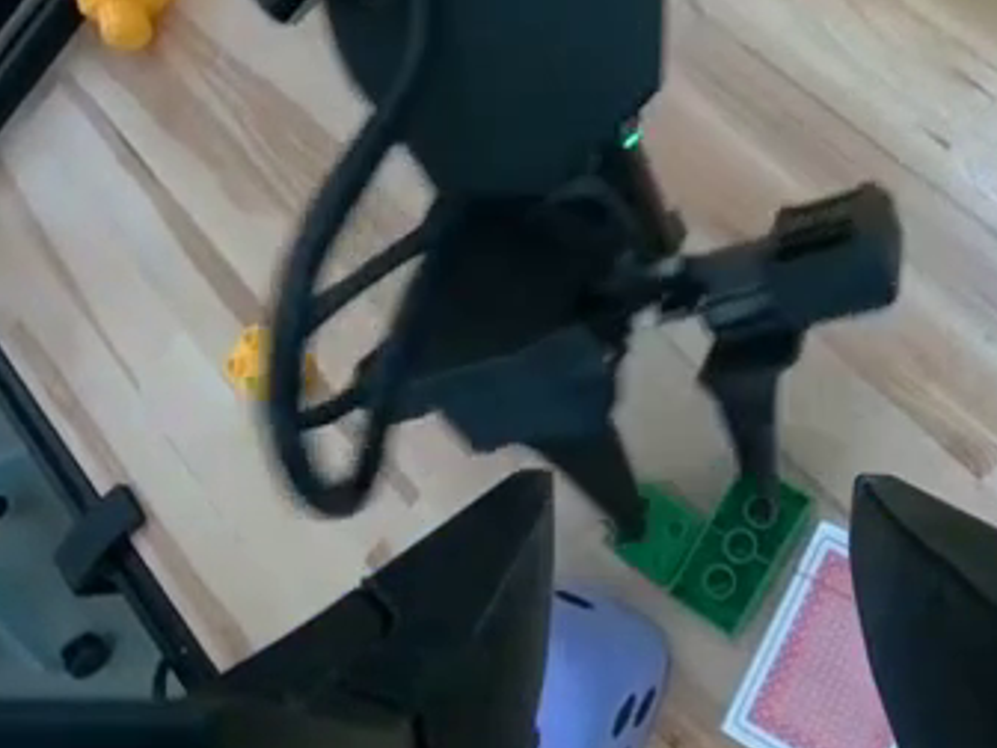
Forward gap along the gripper's pointing direction between gripper tips and the green brick seen at (x=710, y=544)? No need to be exact. Don't use digits.
Twenty-four centimetres
Say whether the arm needs to shift left or right to align with the green brick seen at (x=710, y=544).
Right
Determine, in the wrist camera frame, whether the TCP must shift up or down to point straight at the green brick seen at (x=710, y=544).
Down
